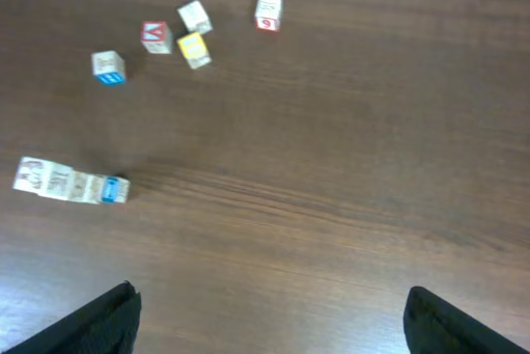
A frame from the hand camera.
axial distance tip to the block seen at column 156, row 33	41.6 cm
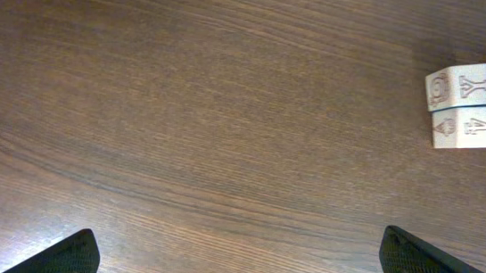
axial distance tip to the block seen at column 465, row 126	12.6 cm
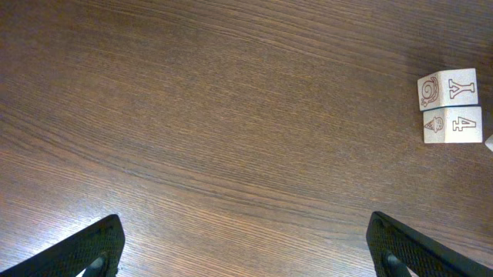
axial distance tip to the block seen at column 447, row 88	13.6 cm
